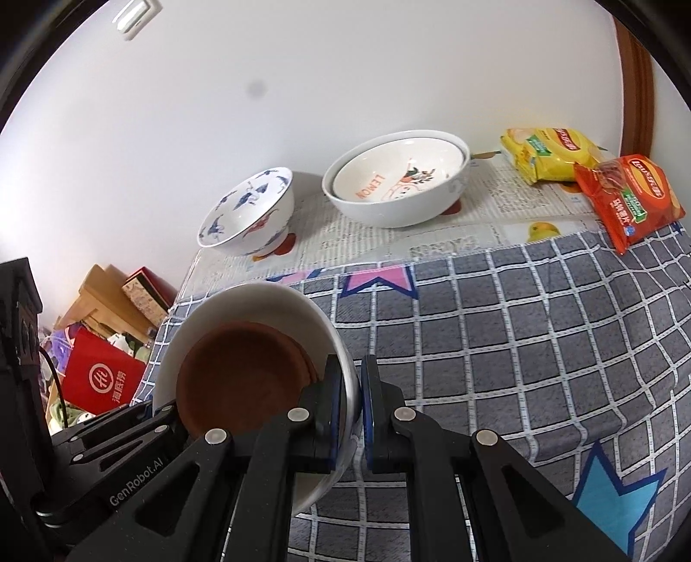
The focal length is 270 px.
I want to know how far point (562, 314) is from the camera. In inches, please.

approx. 7 in

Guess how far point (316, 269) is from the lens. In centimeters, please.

approx. 32 cm

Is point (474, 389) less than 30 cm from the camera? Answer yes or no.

yes

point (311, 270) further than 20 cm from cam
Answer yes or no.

yes

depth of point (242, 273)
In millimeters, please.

approx. 399 mm

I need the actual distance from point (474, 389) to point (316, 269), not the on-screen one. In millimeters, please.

approx. 218 mm

